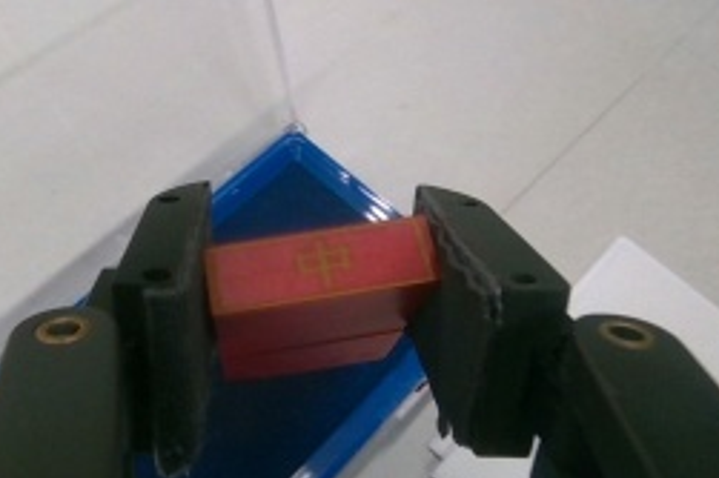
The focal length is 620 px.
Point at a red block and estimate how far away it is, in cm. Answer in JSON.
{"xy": [316, 290], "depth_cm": 9.5}
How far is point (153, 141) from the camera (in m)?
0.207
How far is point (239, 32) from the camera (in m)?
0.190
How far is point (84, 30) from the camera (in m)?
0.162
